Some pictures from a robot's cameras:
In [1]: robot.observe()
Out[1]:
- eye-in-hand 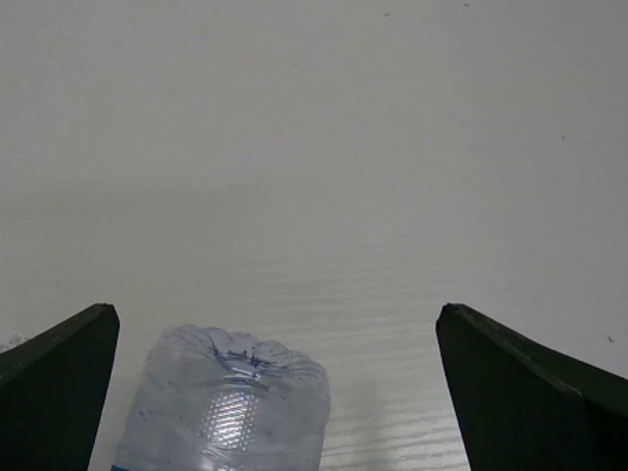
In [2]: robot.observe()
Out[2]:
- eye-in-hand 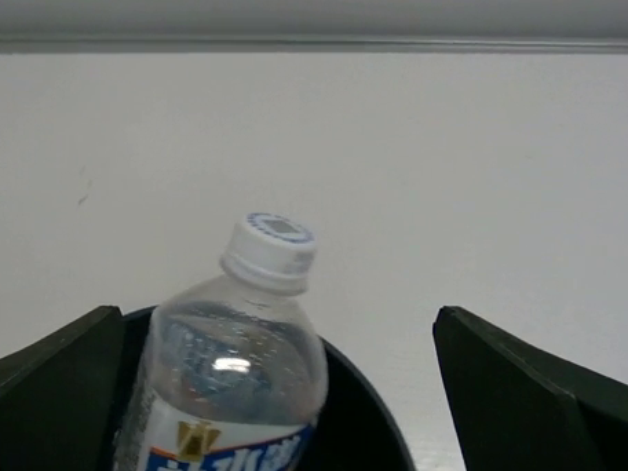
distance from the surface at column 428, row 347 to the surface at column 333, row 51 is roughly 36.0 centimeters
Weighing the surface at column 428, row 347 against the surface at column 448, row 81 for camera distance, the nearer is the surface at column 428, row 347.
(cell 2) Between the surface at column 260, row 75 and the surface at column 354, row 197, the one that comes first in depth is the surface at column 354, row 197.
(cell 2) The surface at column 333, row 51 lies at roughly 63.4 centimeters from the camera.
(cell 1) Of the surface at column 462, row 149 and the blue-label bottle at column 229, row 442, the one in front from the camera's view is the blue-label bottle at column 229, row 442.
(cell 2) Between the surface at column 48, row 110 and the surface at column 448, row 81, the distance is 46.1 centimeters.
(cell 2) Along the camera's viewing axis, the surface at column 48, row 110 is 62.5 centimeters out.
